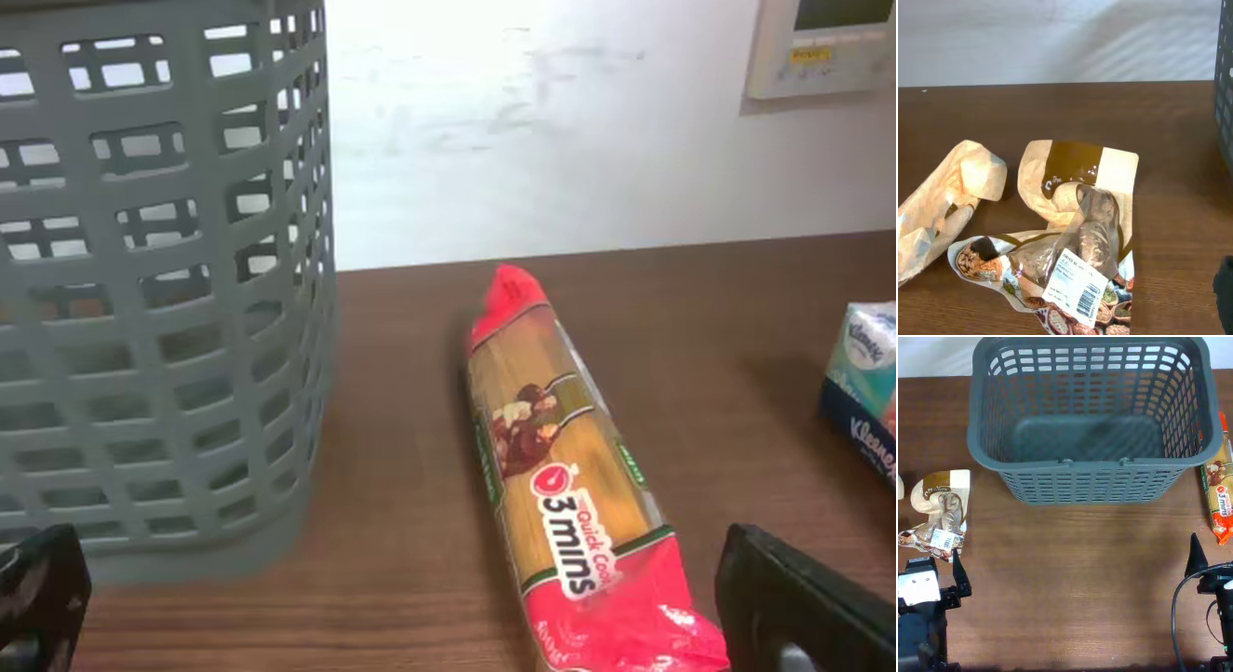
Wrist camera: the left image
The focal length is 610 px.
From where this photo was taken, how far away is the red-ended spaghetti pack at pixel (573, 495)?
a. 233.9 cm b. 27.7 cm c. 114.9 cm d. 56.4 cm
b.
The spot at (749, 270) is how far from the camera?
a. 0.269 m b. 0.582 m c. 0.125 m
b.
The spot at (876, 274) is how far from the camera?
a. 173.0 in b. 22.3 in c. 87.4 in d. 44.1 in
b.
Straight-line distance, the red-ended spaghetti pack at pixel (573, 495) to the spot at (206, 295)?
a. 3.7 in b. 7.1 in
b.
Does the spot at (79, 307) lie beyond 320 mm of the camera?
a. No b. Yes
a.
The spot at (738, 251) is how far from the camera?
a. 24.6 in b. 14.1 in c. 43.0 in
a.
